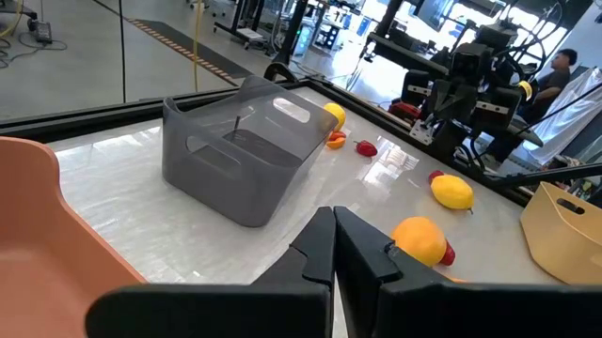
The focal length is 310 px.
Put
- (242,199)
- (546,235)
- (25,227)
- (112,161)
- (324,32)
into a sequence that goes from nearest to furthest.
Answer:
(25,227)
(242,199)
(112,161)
(546,235)
(324,32)

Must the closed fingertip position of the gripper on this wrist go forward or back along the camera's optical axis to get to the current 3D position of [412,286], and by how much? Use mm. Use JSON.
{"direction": "back", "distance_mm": 54}

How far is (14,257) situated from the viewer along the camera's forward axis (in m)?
0.192

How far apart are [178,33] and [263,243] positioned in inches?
160.53

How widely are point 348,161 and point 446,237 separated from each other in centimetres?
18.5

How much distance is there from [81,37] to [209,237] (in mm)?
3231

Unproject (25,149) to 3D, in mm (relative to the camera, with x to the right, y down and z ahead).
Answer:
(-158, -13, 171)

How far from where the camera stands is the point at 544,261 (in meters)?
0.447

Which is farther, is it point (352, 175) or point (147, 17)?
point (147, 17)

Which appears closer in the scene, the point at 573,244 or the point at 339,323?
the point at 339,323

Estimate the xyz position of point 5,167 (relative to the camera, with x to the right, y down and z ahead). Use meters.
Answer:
(-0.168, -0.003, 0.170)

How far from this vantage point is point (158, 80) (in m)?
2.506

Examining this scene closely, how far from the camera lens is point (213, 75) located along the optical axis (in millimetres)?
3065

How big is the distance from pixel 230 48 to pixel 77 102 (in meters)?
2.530

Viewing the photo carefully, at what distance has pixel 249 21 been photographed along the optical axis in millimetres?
4369

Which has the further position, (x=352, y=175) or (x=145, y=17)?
(x=145, y=17)

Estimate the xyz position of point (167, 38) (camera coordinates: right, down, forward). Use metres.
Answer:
(-1.505, -1.479, 3.355)

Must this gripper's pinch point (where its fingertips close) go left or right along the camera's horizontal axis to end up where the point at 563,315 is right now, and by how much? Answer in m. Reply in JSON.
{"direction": "right", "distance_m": 0.020}

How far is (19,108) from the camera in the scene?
5.274 feet

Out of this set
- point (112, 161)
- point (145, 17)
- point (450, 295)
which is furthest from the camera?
point (145, 17)

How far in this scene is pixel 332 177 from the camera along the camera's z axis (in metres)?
0.438

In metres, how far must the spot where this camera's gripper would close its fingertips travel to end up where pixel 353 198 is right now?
0.309

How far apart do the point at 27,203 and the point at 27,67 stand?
2501 millimetres

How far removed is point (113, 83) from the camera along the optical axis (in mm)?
2194

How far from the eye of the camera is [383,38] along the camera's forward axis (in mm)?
1434

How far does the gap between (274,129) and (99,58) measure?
8.797ft

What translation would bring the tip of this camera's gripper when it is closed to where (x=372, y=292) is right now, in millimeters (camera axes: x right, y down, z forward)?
(4, 5, -48)
